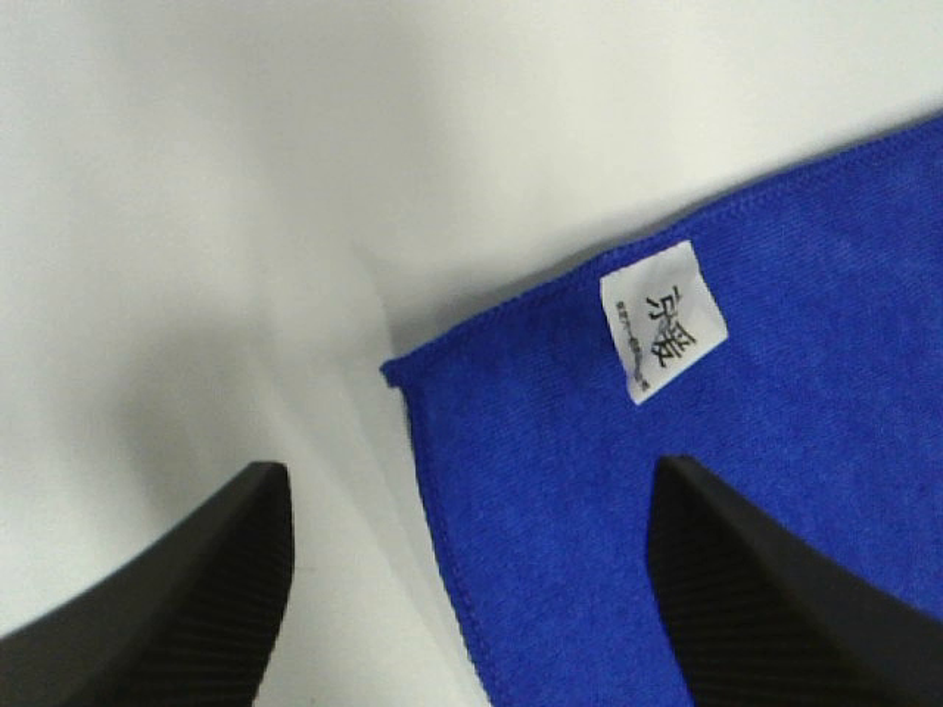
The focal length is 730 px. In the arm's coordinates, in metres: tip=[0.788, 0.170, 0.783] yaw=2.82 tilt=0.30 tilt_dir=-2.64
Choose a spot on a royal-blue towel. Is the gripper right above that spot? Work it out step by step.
Royal-blue towel: at (814, 408)
Spot straight below the gripper: (420, 428)
Offset right in the image ~ 0.103 m
Offset up in the image ~ 0.001 m
Image right, in the arm's axes = (cos(yaw), sin(yaw)) = (cos(2.82), sin(2.82)) = (-0.949, 0.316)
Image up, in the arm's axes = (-sin(yaw), cos(yaw)) = (-0.316, -0.949)
Move = offset right * image right + offset up * image up = 0.103 * (-0.949, 0.316) + 0.001 * (-0.316, -0.949) = (-0.098, 0.032) m
Target = tip + move = (0.788, 0.170) + (-0.098, 0.032) = (0.690, 0.202) m
Distance to move = sqrt((-0.098)**2 + 0.032**2) = 0.103 m
Lined up (within 0.02 m)? 0.103 >= 0.02, so no
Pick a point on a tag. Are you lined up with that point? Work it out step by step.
Tag: at (666, 320)
Spot straight below the gripper: (420, 428)
Offset right in the image ~ 0.058 m
Offset up in the image ~ 0.025 m
Image right, in the arm's axes = (cos(yaw), sin(yaw)) = (cos(2.82), sin(2.82)) = (-0.949, 0.316)
Image up, in the arm's axes = (-sin(yaw), cos(yaw)) = (-0.316, -0.949)
Move = offset right * image right + offset up * image up = 0.058 * (-0.949, 0.316) + 0.025 * (-0.316, -0.949) = (-0.063, -0.005) m
Target = tip + move = (0.788, 0.170) + (-0.063, -0.005) = (0.725, 0.165) m
Distance to move = sqrt((-0.063)**2 + (-0.005)**2) = 0.063 m
Lined up (within 0.02 m)? 0.063 >= 0.02, so no
